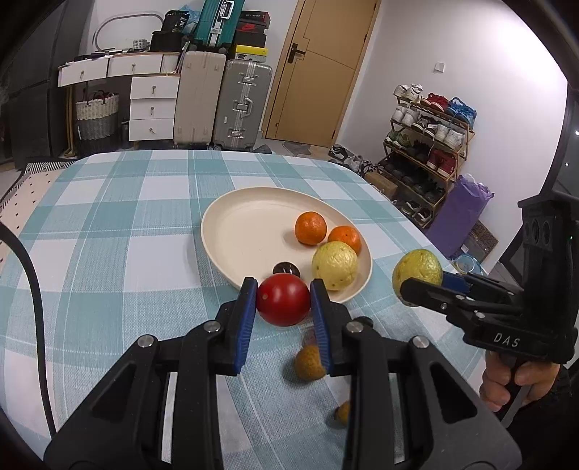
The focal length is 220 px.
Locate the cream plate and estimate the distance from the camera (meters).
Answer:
(250, 224), 0.274 meters

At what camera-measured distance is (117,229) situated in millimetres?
210

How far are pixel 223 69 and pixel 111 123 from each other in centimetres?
88.4

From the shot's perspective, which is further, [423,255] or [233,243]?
[233,243]

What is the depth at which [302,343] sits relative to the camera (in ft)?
0.563

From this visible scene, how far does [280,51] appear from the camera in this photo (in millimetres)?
1602

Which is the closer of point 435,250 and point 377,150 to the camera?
point 435,250

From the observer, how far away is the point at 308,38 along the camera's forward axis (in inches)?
61.70

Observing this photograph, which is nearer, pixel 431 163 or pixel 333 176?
pixel 333 176

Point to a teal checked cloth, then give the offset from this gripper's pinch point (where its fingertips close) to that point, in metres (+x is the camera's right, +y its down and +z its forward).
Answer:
(109,224), offset (-0.210, -0.036, 0.079)

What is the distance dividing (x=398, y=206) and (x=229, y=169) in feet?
4.892

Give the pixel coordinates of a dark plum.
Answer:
(286, 268)

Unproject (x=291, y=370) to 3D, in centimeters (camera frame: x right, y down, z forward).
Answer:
(0.7, 11.4, 14.9)

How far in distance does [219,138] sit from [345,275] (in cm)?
158.9

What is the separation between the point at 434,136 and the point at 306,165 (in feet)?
4.196

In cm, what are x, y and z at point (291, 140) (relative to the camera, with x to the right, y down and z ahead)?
(9.4, -93.7, 230.1)

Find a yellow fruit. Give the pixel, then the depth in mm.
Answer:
(335, 266), 197 mm

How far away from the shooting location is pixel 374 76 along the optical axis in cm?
185.0

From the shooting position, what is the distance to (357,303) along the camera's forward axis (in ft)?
0.728

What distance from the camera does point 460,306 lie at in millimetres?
107

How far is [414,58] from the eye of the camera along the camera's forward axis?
133.9 centimetres

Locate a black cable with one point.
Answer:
(33,289)

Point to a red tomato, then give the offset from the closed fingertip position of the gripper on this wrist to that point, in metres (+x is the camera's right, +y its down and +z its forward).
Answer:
[283,304], offset (0.000, 0.006, -0.019)
